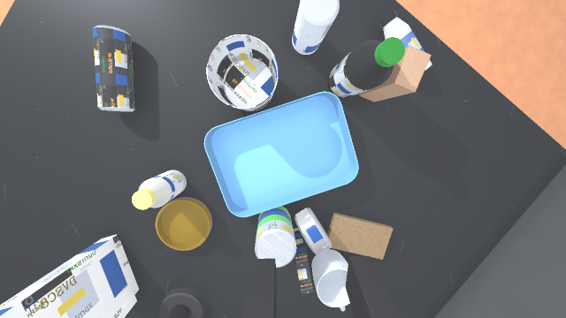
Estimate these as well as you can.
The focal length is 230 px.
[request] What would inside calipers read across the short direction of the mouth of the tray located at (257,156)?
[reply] 6.8 inches
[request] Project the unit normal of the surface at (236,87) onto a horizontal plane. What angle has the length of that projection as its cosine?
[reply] 90°
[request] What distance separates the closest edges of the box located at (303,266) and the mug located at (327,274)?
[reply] 0.4 inches
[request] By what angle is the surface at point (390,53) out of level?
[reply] 0°
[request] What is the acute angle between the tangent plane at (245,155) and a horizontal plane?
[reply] 0°
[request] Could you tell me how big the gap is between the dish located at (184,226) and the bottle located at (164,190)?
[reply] 0.3 inches
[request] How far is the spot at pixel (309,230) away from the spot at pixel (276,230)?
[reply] 2.9 inches
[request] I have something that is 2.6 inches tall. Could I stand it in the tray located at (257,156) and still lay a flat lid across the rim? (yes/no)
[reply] no
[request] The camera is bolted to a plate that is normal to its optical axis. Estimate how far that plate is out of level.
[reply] 8°
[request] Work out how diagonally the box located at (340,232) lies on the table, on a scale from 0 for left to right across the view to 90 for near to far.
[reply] 15°
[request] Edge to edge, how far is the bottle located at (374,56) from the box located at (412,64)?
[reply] 0.3 inches
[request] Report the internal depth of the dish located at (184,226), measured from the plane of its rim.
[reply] 0.7 inches
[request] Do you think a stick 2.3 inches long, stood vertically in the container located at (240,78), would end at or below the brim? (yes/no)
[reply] yes
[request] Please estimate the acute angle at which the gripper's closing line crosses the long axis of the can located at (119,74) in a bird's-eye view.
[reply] 87°
